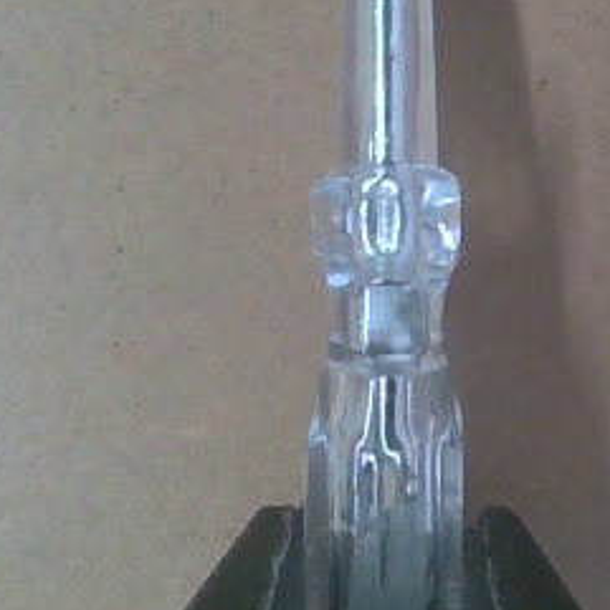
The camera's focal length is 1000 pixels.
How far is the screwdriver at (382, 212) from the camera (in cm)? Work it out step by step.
Actual size ≈ 1.3 cm
Edges: (314, 212), (459, 213)
Apparent size = sqrt((459 - 314)^2 + (213 - 212)^2) = 145 px
Depth = focal length * actual size / apparent size = 1000 * 1.3 / 145 = 9.0 cm
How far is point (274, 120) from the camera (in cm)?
11.3
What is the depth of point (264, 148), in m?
0.113
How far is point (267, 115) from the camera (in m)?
0.113
